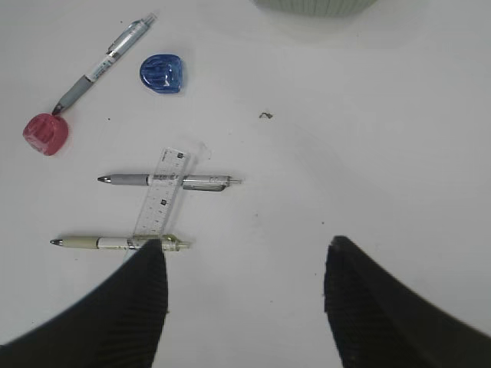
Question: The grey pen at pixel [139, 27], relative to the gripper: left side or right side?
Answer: left

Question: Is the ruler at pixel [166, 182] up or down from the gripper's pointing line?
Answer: down

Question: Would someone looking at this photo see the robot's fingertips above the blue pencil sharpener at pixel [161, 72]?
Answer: no

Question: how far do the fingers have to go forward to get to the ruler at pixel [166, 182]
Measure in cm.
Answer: 24.4 cm

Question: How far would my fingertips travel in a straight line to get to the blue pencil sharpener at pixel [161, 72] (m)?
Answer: 0.297 m

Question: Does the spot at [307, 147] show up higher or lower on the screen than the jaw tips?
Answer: higher

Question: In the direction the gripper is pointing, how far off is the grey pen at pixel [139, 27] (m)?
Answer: 0.321 m

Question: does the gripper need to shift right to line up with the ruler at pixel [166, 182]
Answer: no

